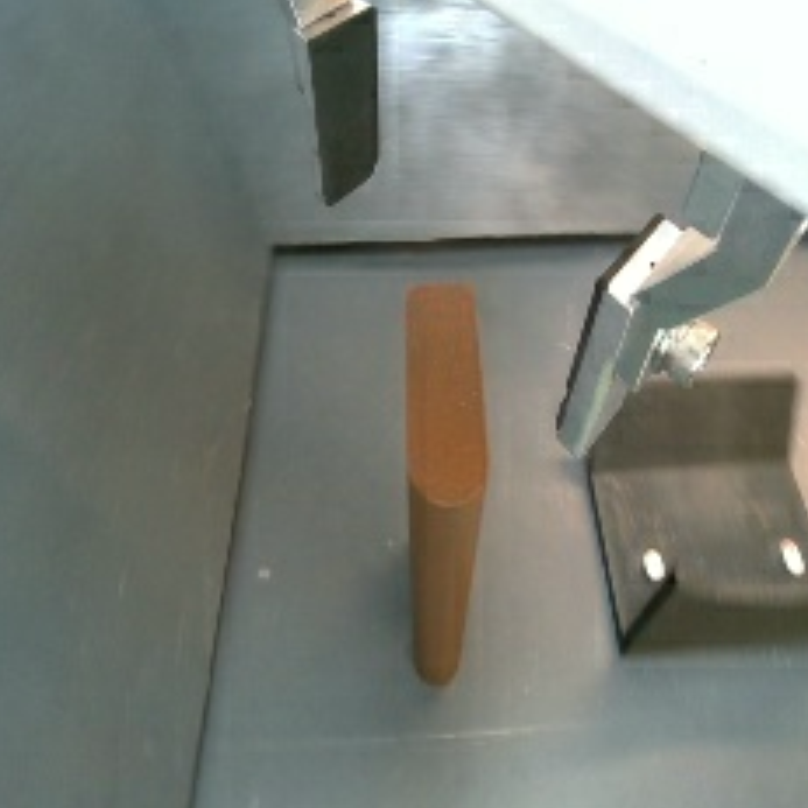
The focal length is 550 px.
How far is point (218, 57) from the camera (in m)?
0.382
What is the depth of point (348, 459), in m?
0.332
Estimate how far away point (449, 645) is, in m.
0.236
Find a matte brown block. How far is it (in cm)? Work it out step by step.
Pixel: (445, 417)
Edges: (410, 484), (484, 484)
Size in the image = 484 - 410 = 74 px
Actual size ≈ 2.1 cm
Depth = focal length · actual size / size in the image = 550 · 2.1 / 74 = 15.6 cm
